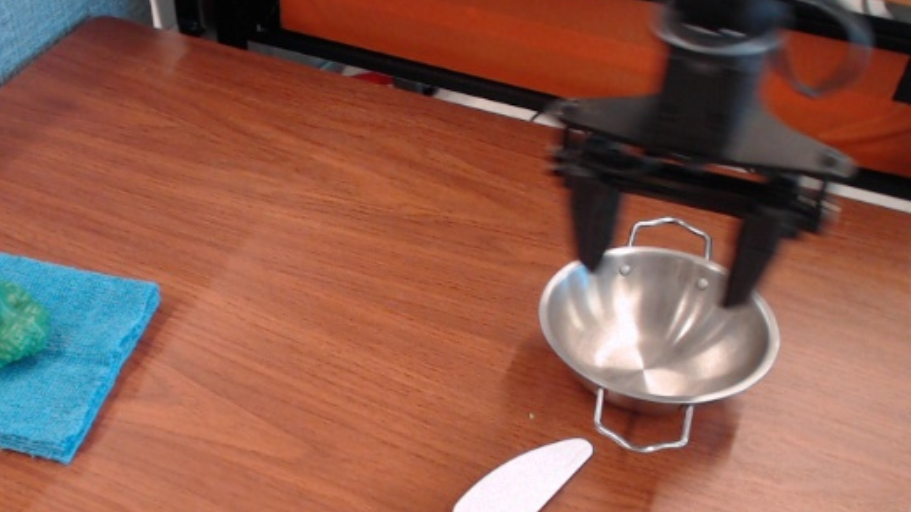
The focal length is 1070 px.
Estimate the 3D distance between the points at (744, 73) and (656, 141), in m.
0.040
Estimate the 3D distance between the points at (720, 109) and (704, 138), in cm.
1.2
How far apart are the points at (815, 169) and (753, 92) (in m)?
0.033
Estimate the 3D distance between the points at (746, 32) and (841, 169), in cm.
6.2
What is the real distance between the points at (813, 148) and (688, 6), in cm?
7.0
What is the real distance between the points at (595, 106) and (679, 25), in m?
0.055
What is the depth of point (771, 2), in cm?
32.8
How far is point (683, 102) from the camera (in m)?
0.356
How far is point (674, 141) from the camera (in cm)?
36.8
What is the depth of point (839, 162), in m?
0.358
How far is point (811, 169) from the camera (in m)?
0.356
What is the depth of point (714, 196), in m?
0.383
